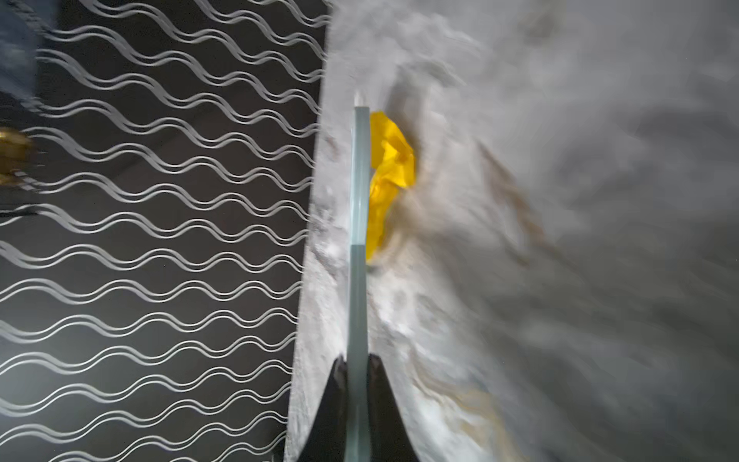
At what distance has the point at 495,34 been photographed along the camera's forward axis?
0.104 m

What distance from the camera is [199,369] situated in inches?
15.00

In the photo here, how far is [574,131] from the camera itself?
7.7 centimetres

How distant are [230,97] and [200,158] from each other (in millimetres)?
93

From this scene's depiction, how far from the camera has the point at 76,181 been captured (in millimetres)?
309

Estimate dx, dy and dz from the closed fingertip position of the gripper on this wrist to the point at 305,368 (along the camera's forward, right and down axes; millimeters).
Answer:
(221, -61, 113)

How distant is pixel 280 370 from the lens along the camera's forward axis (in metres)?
0.434

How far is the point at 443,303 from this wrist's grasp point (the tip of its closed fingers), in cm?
5.0

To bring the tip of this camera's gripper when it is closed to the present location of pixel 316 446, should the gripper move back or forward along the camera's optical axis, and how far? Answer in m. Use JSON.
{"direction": "back", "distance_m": 0.035}

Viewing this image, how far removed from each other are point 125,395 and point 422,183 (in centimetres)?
46.6

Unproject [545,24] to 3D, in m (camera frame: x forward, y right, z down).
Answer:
(0.087, 0.064, -0.063)

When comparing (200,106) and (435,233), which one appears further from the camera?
(200,106)

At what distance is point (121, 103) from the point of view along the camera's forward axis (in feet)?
1.053

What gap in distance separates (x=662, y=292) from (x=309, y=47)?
18.51 inches

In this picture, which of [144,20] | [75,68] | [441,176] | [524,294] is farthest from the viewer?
[144,20]

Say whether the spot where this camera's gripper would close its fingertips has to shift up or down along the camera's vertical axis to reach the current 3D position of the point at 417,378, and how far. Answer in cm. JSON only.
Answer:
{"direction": "down", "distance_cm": 2.2}

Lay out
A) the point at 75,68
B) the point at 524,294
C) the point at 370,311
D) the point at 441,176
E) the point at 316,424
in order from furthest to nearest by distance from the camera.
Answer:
the point at 75,68, the point at 370,311, the point at 441,176, the point at 524,294, the point at 316,424

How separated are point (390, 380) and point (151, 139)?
39.0 centimetres

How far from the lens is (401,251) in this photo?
15.2cm

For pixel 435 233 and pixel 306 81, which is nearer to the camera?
pixel 435 233

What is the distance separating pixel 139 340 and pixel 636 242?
0.480 m

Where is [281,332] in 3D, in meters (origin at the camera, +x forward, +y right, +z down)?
(0.429, -0.124, 0.166)

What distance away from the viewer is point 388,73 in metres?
0.184

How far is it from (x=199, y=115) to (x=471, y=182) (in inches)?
15.08

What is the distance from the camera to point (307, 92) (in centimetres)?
41.3

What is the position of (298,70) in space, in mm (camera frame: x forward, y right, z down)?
(406, -90, -227)
